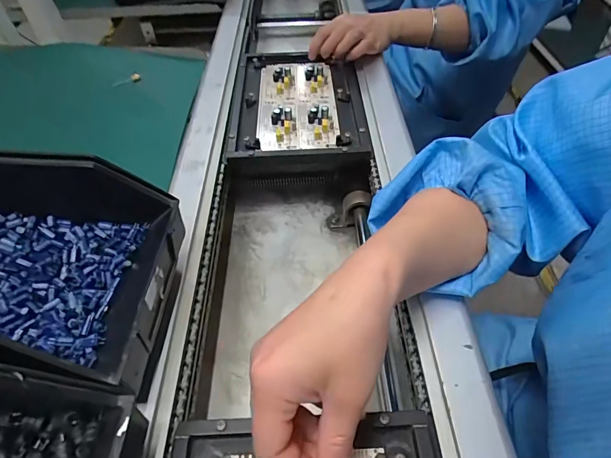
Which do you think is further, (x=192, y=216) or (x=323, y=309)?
(x=192, y=216)

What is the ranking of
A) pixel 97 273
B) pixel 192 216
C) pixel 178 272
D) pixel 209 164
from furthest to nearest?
pixel 209 164
pixel 192 216
pixel 178 272
pixel 97 273

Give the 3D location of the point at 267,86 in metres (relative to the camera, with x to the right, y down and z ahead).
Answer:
(-0.054, -0.206, 0.568)

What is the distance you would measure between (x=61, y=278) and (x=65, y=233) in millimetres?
41

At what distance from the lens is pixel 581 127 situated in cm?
26.9

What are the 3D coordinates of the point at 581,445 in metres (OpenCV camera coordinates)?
(0.174, 0.137, 0.245)

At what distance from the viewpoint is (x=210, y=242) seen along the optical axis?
39.1cm

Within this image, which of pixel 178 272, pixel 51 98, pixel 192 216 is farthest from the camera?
pixel 51 98

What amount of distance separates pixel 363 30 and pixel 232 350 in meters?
0.472

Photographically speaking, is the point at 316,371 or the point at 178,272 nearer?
the point at 316,371

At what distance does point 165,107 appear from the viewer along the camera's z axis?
558mm

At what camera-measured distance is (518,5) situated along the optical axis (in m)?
0.639

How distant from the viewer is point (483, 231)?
0.306m

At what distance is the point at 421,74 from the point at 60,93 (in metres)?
0.652

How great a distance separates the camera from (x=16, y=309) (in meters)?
0.298

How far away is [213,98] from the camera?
20.97 inches

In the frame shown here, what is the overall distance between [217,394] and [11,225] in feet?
0.781

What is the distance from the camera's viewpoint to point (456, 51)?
0.665 metres

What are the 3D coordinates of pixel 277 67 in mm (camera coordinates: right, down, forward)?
(-43, -247, 598)

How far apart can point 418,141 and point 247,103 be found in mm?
505

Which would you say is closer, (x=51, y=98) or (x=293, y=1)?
(x=51, y=98)

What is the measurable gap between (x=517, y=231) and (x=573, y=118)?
0.296 ft

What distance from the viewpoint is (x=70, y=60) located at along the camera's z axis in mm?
545
